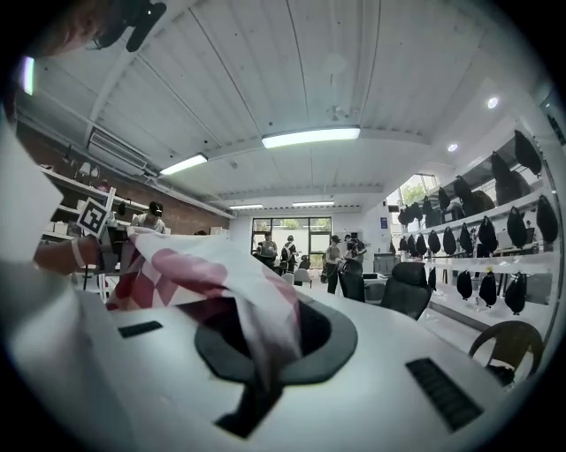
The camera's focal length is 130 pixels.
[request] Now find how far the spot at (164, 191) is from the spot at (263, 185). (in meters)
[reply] 2.762
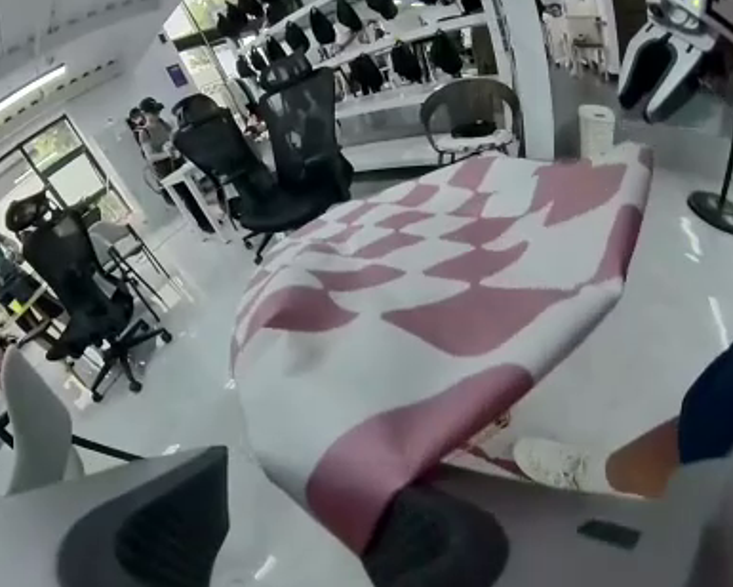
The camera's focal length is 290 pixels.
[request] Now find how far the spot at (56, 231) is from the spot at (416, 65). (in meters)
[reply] 2.188
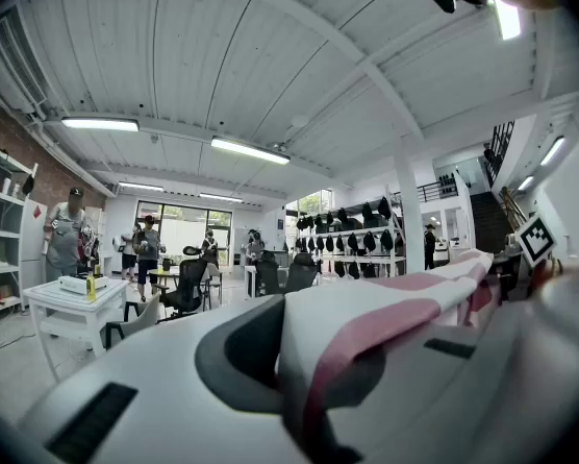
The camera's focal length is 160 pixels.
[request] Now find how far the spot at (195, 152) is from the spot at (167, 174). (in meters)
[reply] 1.336
